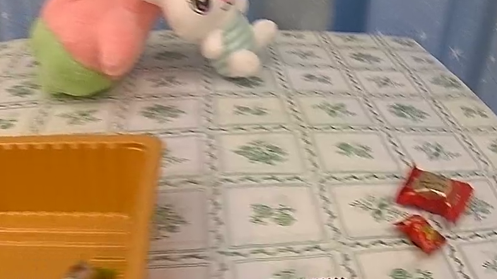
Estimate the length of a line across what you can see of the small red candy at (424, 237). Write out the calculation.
Physical span ≈ 4.1 cm
Endpoints: (405, 218), (437, 250)
Span in pixels = √((437 - 405)² + (250 - 218)²) = 45 px
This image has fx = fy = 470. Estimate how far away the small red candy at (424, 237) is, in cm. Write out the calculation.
Depth = focal length · physical span / span in pixels = 470 · 4.1 / 45 = 42.8 cm
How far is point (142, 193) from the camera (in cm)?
31.7
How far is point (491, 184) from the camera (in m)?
0.498
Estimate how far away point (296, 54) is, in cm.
68.9
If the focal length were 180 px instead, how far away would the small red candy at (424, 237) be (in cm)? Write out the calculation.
Depth = focal length · physical span / span in pixels = 180 · 4.1 / 45 = 16.4 cm
